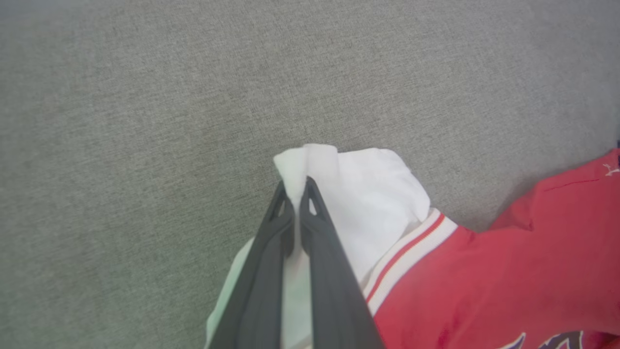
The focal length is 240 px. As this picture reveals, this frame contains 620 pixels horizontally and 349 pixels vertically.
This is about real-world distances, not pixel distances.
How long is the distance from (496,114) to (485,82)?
28 mm

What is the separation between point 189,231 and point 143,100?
83 millimetres

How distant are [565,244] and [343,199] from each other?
0.639ft

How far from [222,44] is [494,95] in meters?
0.212

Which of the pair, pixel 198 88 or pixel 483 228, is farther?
pixel 483 228

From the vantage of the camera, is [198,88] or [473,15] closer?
[198,88]

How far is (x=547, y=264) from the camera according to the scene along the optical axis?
176mm

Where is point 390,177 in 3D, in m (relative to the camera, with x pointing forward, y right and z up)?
(0.151, 0.052, -0.007)

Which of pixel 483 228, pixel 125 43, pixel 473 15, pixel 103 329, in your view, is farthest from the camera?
pixel 473 15

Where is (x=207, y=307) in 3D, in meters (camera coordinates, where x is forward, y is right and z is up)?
(0.130, -0.056, -0.079)

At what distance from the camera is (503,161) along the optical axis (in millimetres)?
182

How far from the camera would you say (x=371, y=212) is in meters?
0.142

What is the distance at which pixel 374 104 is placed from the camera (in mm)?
166

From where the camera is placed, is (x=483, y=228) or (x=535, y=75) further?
(x=535, y=75)

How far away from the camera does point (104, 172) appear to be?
0.427 ft

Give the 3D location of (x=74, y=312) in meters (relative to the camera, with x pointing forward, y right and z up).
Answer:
(0.118, -0.123, -0.077)

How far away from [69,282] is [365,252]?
162mm

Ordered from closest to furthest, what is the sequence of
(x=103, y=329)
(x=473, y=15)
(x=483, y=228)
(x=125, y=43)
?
(x=103, y=329) < (x=125, y=43) < (x=483, y=228) < (x=473, y=15)

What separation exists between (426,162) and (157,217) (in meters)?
0.174

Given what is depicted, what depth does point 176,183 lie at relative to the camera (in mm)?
135

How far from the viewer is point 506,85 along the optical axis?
194 millimetres

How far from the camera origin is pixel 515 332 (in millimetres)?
160

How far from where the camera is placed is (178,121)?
0.141 meters
